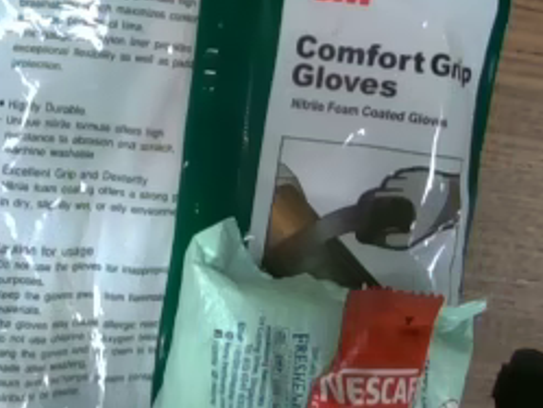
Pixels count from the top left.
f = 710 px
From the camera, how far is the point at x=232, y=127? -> 17.2 centimeters
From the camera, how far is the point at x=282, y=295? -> 14.9 centimeters
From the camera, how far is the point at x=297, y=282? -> 16.2 centimeters
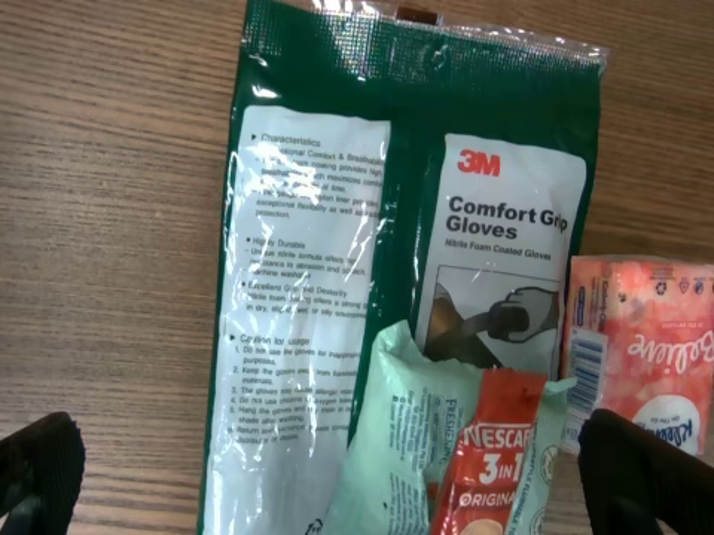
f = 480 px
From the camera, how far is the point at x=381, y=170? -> 16.8 centimeters
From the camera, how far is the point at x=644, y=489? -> 7.7 centimeters
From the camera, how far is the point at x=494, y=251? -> 17.7 centimeters
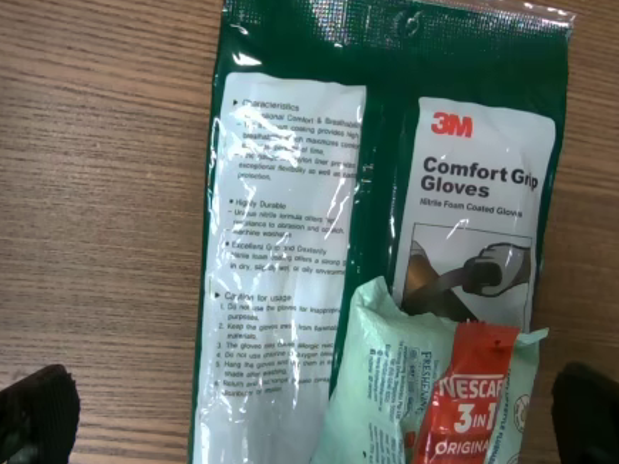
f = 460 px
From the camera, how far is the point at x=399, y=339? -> 13.9 centimeters
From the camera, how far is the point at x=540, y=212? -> 18.1 centimeters
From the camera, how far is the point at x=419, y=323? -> 14.6 centimeters
